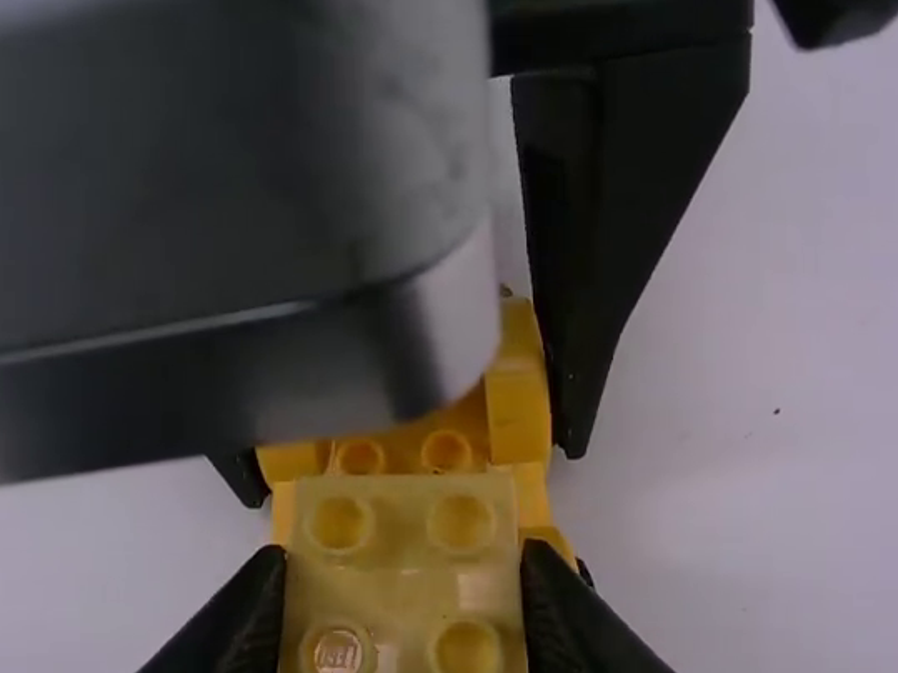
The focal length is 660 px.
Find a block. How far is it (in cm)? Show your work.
Position in the image: (402, 640)
Opposite edges: (287, 602), (520, 602)
Size in pixels = 520 - 287 = 233 px
Physical size ≈ 3.1 cm
Distance = focal length · physical size / size in pixels = 660 · 3.1 / 233 = 8.8 cm
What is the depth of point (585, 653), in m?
0.06
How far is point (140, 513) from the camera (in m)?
0.14
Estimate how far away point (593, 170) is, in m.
0.09
